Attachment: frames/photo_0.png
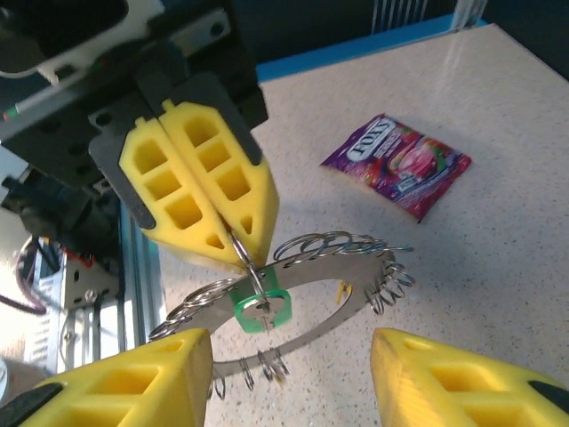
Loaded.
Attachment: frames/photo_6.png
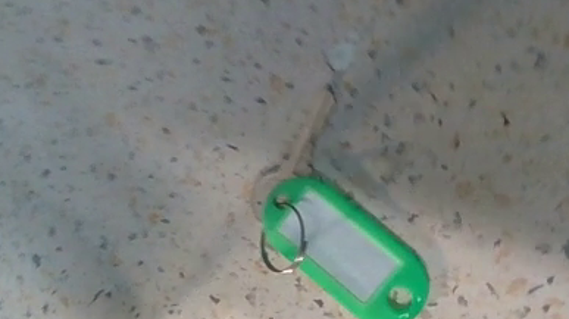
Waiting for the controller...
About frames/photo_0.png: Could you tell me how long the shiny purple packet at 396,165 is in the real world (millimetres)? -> 161 mm
